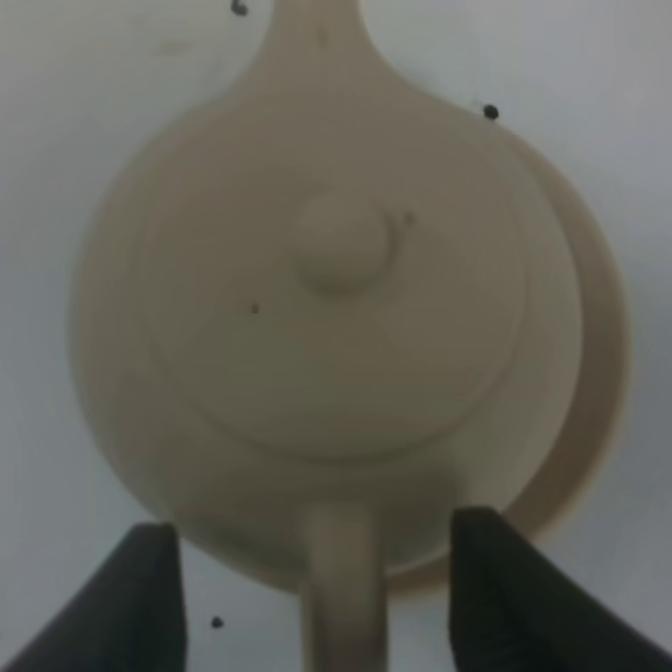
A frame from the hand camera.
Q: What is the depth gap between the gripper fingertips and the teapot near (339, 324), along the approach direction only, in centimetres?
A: 5.2 centimetres from the fingertips.
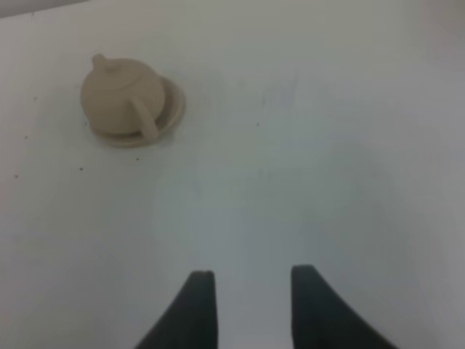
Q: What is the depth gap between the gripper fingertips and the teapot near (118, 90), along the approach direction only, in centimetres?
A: 34.9 centimetres from the fingertips.
